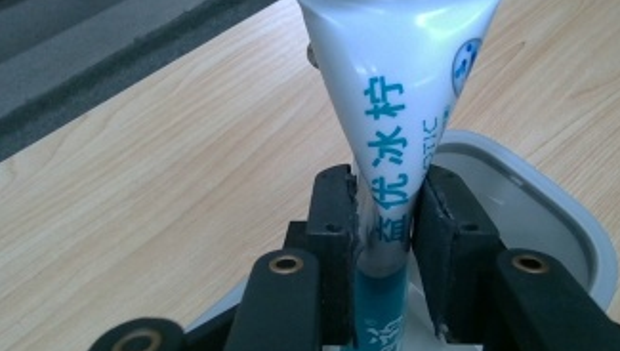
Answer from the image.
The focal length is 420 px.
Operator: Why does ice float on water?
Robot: Ice is less dense than liquid water.
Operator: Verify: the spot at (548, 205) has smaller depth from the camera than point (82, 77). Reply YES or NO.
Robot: YES
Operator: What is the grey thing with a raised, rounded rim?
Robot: A shallow plastic tray or container
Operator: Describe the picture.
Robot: A black gripper holds a white and teal tube with Chinese writing above a light wooden surface, with a grey plastic container behind it.
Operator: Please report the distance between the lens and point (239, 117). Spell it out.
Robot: Three hundred two millimetres
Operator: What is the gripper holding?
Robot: A white and teal tube
